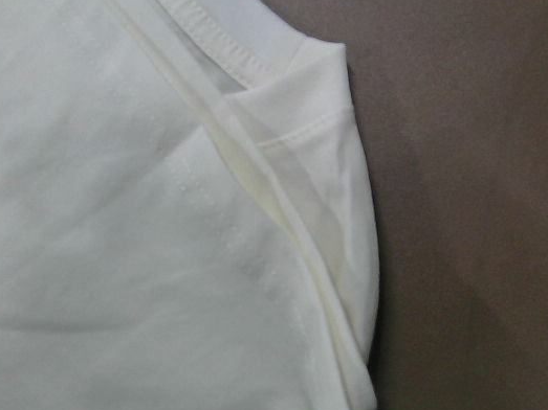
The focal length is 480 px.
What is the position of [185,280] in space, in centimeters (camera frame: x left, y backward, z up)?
(3.1, -17.3, -2.7)

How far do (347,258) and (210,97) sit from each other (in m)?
0.075

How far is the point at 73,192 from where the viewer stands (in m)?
0.182

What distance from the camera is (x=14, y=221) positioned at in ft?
0.608

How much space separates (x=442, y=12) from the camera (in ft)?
0.532

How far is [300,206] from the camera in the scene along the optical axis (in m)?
0.165

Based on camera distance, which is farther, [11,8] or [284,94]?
[11,8]

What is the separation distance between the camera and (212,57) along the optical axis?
17.5 cm

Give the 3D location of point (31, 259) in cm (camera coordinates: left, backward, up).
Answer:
(9.0, -18.3, -2.0)

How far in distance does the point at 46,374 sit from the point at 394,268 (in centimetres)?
13.1

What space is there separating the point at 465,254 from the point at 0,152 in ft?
0.571

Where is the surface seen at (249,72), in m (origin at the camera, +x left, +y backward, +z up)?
(0.009, -0.172, 0.047)

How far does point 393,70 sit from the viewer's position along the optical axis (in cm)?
16.3

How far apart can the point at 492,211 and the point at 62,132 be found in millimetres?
157

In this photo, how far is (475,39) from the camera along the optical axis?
16.0 cm

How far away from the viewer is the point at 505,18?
0.521 feet

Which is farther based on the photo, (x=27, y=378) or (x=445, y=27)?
(x=27, y=378)

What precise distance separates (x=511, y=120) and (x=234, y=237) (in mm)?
101

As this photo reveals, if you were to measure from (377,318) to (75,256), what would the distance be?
0.110 metres

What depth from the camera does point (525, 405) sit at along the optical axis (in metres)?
0.152

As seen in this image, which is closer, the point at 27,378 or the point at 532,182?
the point at 532,182
